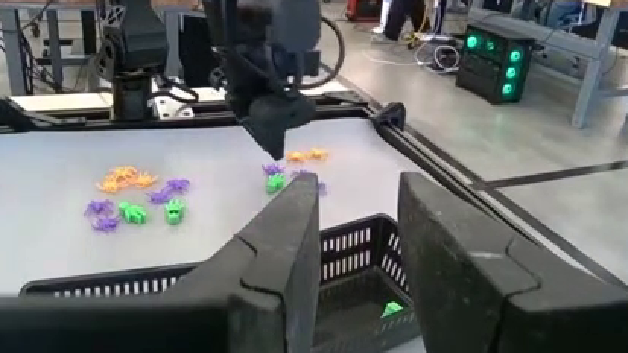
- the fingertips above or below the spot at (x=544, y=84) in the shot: Below.
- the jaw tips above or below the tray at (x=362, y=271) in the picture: Above.
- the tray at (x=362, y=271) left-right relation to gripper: Right.
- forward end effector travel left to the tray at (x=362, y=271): 291 mm.
